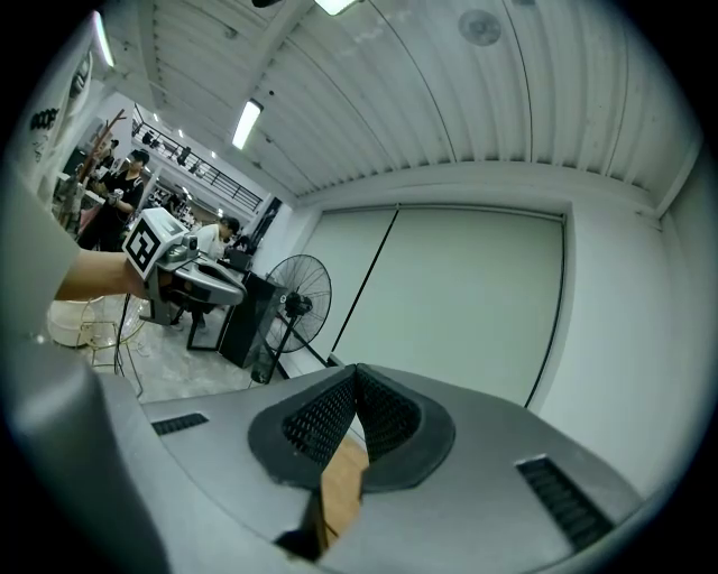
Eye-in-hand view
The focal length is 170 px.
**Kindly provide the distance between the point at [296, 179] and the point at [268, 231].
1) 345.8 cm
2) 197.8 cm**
2)

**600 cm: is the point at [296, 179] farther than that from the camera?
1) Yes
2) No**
2)

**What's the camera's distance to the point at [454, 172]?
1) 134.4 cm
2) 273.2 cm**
1)

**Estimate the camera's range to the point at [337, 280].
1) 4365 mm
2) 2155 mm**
2)

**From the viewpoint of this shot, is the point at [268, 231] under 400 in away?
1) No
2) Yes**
2)

